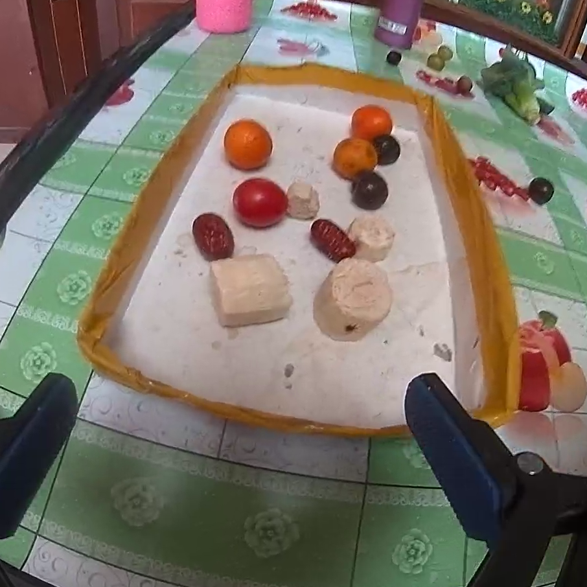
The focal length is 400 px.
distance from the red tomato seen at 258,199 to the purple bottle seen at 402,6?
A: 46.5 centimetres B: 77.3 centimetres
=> A
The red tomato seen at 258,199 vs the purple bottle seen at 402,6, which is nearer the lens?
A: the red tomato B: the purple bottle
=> A
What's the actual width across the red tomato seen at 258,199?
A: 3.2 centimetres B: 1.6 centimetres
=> A
